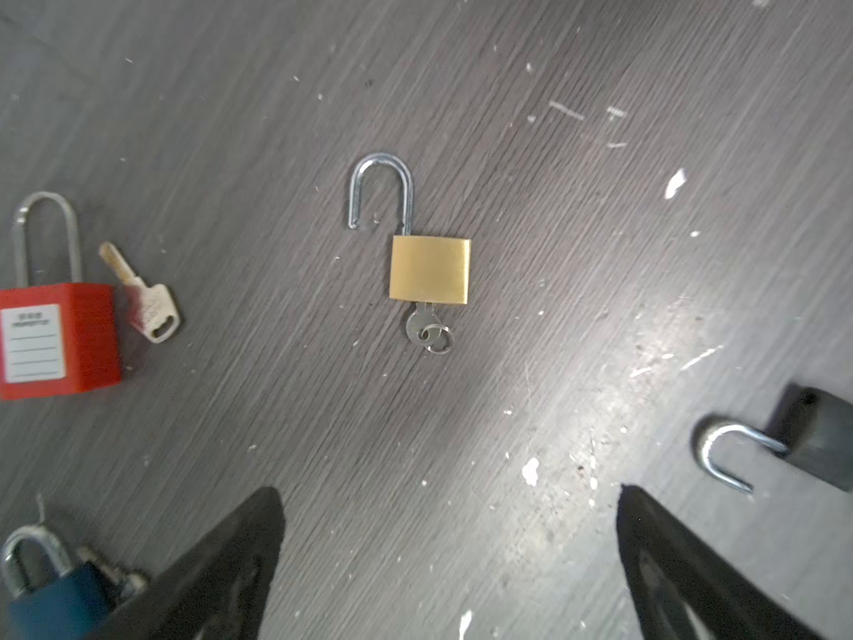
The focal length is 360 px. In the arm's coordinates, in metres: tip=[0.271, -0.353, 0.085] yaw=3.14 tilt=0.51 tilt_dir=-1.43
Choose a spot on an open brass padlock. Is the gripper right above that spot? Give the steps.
Open brass padlock: pixel (430, 270)
Going straight down, the gripper lands at: (453, 428)
Error right in the image ≈ -0.009 m
Error up in the image ≈ 0.067 m
Image right, in the arm's axes = (cos(yaw), sin(yaw)) = (cos(3.14), sin(3.14)) = (-1.000, 0.002)
Image up, in the arm's axes = (-sin(yaw), cos(yaw)) = (-0.002, -1.000)
Move = error right · image right + error up · image up = -0.009 · (-1.000, 0.002) + 0.067 · (-0.002, -1.000) = (0.009, -0.067) m
Goal = tip + move = (0.271, -0.353) + (0.009, -0.067) = (0.280, -0.420) m
Length of the move = √(0.009² + (-0.067)²) = 0.068 m
Lined up (within 0.02 m)? 0.068 ≥ 0.02, so no
